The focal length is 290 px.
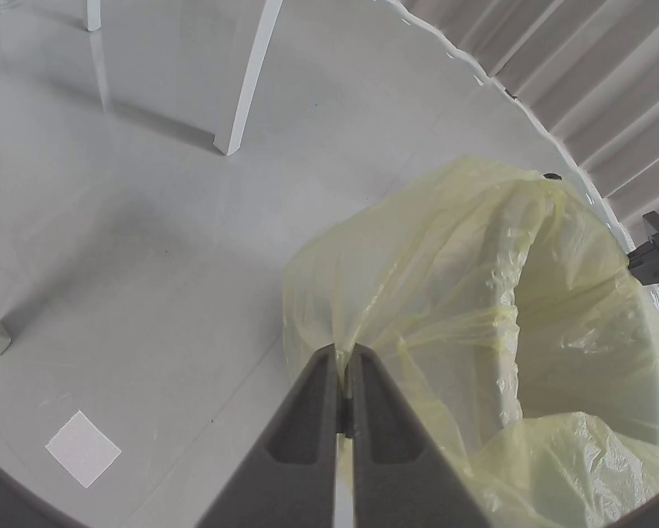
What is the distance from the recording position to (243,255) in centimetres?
31.2

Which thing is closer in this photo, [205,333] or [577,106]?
[205,333]

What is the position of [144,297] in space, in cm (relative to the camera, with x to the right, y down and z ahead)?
(-17.6, 3.9, 25.5)

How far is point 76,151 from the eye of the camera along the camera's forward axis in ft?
0.847

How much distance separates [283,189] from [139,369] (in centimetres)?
25.8

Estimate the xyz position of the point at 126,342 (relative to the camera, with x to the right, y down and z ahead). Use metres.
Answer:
(-0.183, 0.079, 0.236)

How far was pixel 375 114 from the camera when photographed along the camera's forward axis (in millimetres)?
508

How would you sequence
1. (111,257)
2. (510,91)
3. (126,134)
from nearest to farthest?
(111,257)
(126,134)
(510,91)

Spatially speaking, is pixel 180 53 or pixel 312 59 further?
pixel 312 59

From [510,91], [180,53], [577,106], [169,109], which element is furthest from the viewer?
[510,91]

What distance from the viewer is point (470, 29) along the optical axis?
0.825 m

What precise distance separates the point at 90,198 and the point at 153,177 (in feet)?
0.244

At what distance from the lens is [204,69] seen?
0.375m

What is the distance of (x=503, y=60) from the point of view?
84.9 centimetres

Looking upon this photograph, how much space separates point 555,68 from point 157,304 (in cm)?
144.6

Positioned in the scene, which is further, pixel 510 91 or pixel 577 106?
pixel 510 91

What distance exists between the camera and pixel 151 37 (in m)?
0.353

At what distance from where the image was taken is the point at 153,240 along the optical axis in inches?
10.82

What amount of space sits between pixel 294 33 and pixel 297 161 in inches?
15.53

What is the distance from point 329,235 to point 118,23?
537 mm

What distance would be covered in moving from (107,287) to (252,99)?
0.334m

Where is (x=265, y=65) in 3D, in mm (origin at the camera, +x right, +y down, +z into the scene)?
(-121, -352, 437)

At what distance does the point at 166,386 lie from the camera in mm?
239
